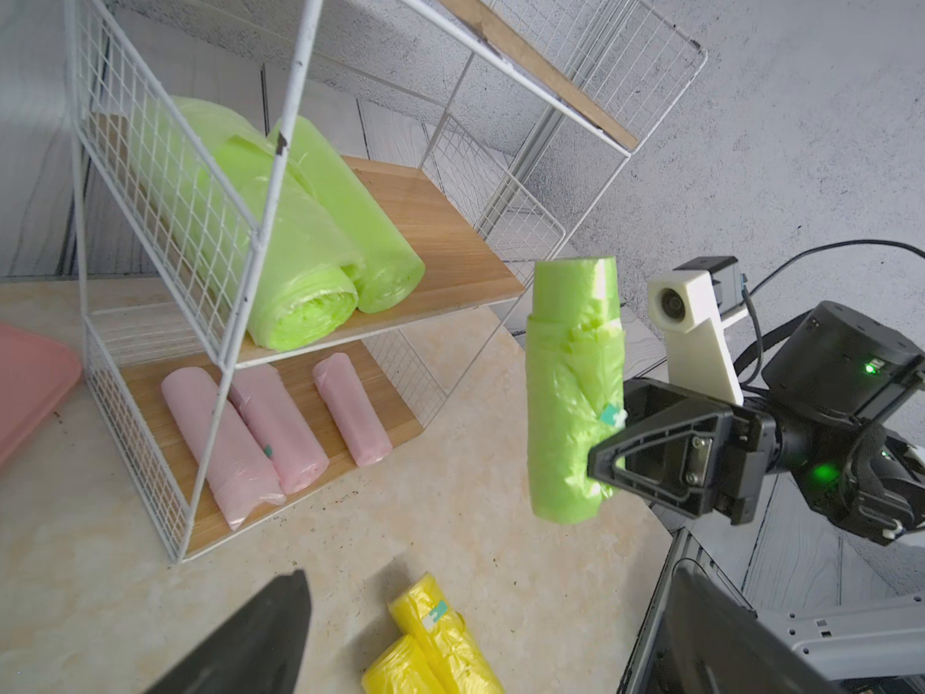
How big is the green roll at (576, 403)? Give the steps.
Actual span ≈ 12.4 cm
Endpoints: (574, 258), (578, 521)
Span in pixels = √((578 − 574)² + (521 − 258)²) = 263 px
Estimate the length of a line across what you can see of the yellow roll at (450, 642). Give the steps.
Actual span ≈ 4.3 cm
Endpoints: (427, 660), (467, 631)
Span in pixels = √((467 − 427)² + (660 − 631)²) = 49 px
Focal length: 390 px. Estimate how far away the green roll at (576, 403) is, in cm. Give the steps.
Distance from the camera = focal length × actual span ÷ span in pixels = 390 × 12.4 ÷ 263 = 18.4 cm
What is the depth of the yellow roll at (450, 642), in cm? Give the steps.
Distance from the camera = focal length × actual span ÷ span in pixels = 390 × 4.3 ÷ 49 = 34.2 cm
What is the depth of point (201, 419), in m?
0.351
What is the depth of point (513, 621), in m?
0.464
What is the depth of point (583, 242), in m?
0.792
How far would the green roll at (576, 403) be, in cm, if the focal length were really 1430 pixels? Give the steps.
Distance from the camera = focal length × actual span ÷ span in pixels = 1430 × 12.4 ÷ 263 = 67.4 cm
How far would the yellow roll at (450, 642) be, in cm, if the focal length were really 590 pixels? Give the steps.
Distance from the camera = focal length × actual span ÷ span in pixels = 590 × 4.3 ÷ 49 = 51.8 cm
